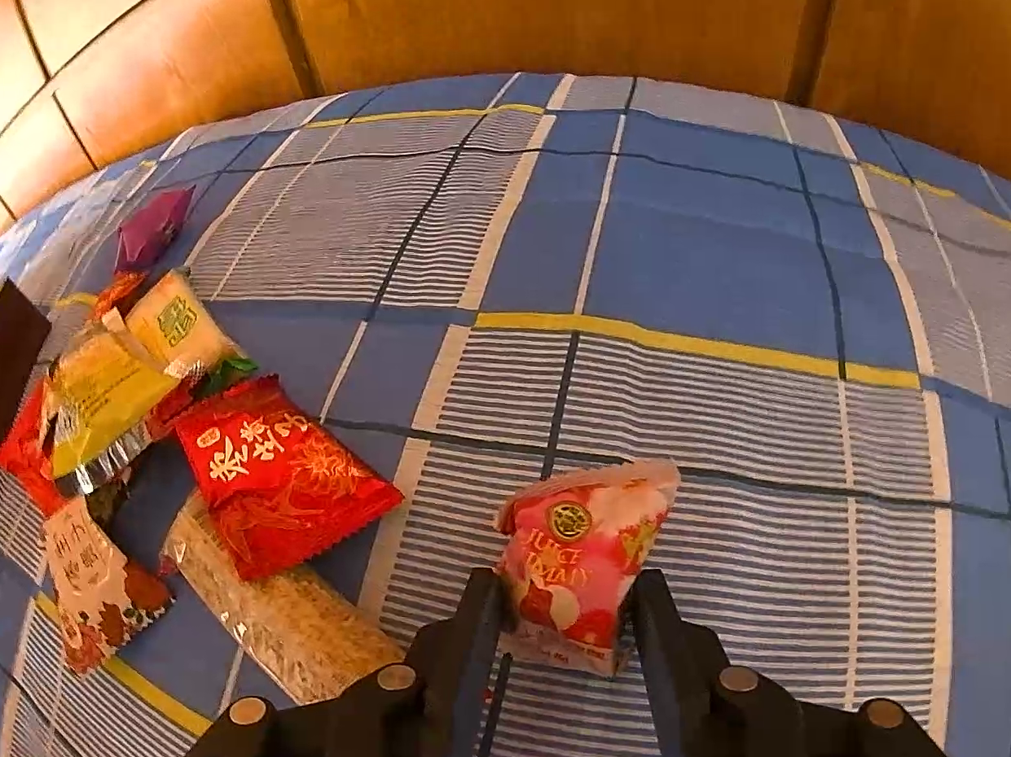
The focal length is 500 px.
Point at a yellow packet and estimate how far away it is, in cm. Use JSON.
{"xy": [171, 323], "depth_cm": 15.6}
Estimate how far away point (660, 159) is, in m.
0.207
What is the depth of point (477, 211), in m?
0.193
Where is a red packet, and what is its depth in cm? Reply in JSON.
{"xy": [583, 533], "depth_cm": 10.7}
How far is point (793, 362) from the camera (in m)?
0.156
